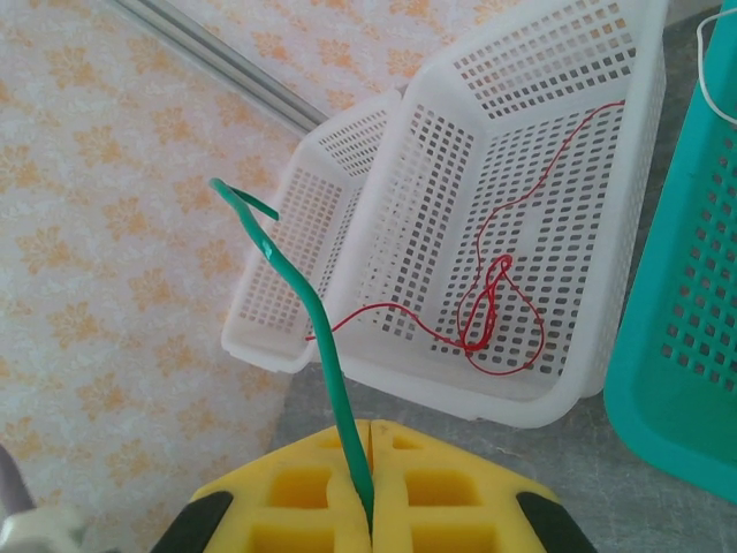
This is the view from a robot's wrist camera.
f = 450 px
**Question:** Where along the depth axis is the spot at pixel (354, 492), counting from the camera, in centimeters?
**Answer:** 6.4

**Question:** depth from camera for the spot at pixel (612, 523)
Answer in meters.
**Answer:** 0.282

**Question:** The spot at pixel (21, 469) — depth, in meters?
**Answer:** 0.503

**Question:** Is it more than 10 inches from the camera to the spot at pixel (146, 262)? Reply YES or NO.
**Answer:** YES

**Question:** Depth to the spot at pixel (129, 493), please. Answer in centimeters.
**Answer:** 56.6

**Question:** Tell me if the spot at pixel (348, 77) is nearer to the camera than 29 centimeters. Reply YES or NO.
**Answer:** NO

